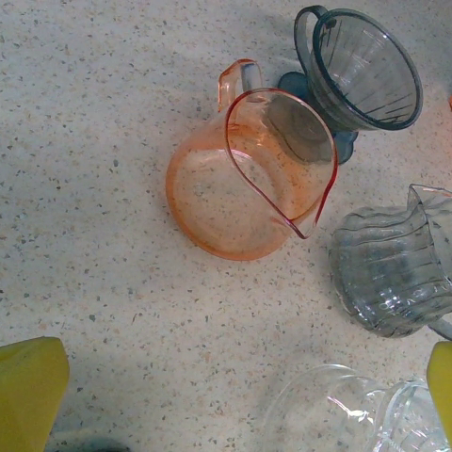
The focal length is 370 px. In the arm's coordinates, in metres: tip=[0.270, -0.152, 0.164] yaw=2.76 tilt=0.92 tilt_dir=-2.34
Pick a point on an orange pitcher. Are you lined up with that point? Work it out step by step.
Orange pitcher: at (218, 201)
Spot straight below the gripper: (134, 360)
Offset right in the picture ≈ 0.050 m
Offset up in the picture ≈ 0.114 m
Picture right, in the arm's axes = (cos(yaw), sin(yaw)) = (cos(2.76), sin(2.76)) = (-0.928, 0.372)
Picture up, in the arm's axes = (-sin(yaw), cos(yaw)) = (-0.372, -0.928)
Move = offset right × picture right + offset up × picture up = 0.050 × (-0.928, 0.372) + 0.114 × (-0.372, -0.928) = (-0.089, -0.087) m
New position = tip + move = (0.270, -0.152) + (-0.089, -0.087) = (0.181, -0.239) m
Length of the move = √((-0.089)² + (-0.087)²) = 0.124 m
Lined up (within 0.02 m)? 0.124 ≥ 0.02, so no
